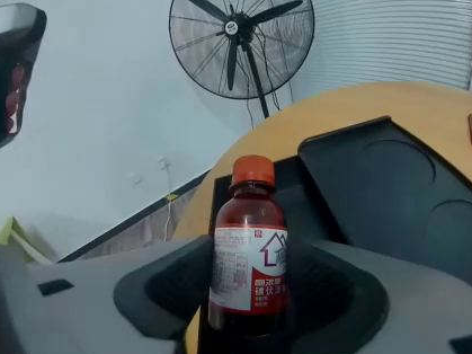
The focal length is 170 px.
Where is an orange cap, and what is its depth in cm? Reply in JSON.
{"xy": [249, 168], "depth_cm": 10.7}
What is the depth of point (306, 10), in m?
0.634
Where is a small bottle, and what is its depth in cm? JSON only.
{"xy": [249, 290], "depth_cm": 7.7}
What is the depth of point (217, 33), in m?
0.771
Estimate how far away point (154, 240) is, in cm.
101.8
